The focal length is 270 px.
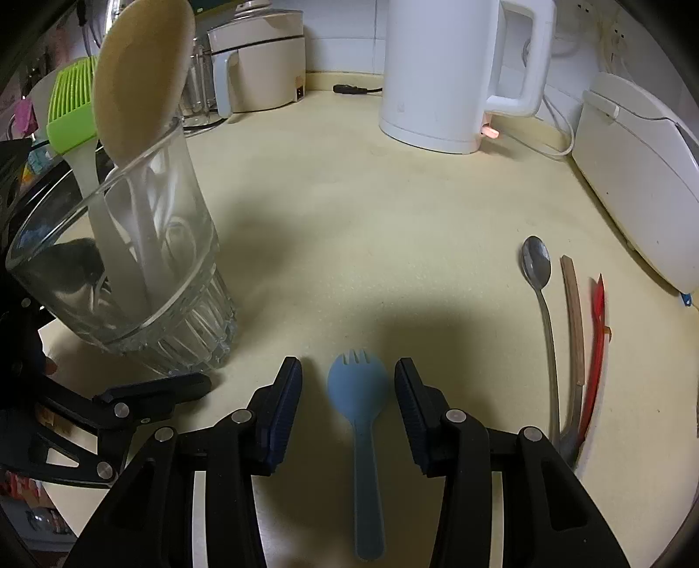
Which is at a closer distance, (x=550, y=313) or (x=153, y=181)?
(x=153, y=181)

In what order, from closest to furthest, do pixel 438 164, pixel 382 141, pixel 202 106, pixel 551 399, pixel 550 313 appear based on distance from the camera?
1. pixel 551 399
2. pixel 550 313
3. pixel 438 164
4. pixel 382 141
5. pixel 202 106

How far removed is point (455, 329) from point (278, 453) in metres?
0.112

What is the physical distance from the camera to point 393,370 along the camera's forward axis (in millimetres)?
130

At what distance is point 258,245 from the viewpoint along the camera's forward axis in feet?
0.587

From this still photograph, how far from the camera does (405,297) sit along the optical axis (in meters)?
0.154

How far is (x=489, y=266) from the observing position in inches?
6.61

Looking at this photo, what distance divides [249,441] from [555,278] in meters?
0.221

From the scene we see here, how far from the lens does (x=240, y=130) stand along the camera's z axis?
0.316m

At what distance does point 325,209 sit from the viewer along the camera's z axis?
0.200 m

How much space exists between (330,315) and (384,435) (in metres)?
0.070

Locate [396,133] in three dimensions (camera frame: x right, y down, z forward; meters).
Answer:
(0.061, -0.198, 0.276)

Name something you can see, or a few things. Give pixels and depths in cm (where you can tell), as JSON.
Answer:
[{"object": "white kettle", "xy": [446, 74]}, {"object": "wooden stick", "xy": [575, 315], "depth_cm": 14.0}, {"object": "white rice cooker", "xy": [638, 175]}, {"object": "cream countertop", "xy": [350, 227], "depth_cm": 18.7}, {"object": "metal spoon", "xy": [540, 306], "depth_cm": 14.9}, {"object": "red utensil", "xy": [596, 341]}]

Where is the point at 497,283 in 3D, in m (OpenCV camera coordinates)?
(0.102, -0.010, 0.160)

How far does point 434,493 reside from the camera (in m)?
0.094

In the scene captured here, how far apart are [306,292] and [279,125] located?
0.976 feet

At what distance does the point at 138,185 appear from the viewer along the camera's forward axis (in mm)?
67

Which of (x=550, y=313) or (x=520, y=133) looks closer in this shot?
(x=550, y=313)
